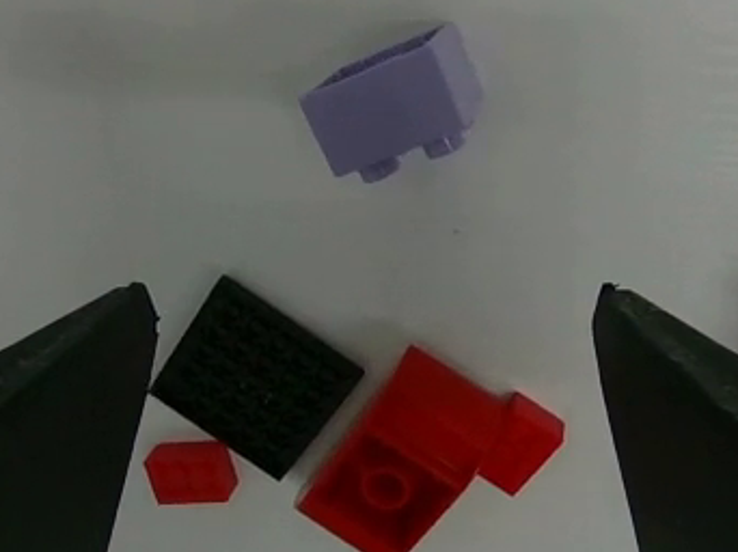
Suppose a light puff of air blows the purple brick seen at (413, 95) slightly toward the camera's right. Do the purple brick seen at (413, 95) and the small red plastic brick seen at (188, 473) end up closer together or further apart?
Answer:
further apart
In image coordinates where x increases rightward, what sign, positive or negative, does the horizontal displacement from the small red plastic brick seen at (188, 473) to the purple brick seen at (413, 95) have?
Answer:
positive
